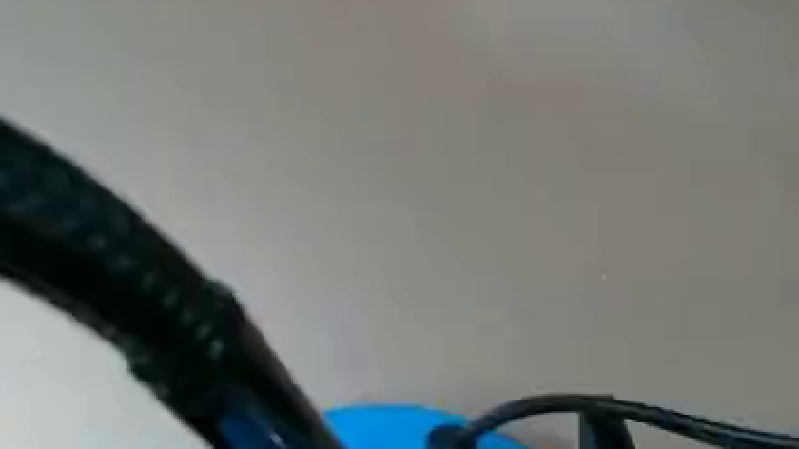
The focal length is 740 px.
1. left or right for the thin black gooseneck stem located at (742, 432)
right
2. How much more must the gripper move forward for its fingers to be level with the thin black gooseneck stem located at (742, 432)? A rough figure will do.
~3 cm
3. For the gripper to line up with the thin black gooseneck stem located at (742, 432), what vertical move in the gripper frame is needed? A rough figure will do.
2 cm down
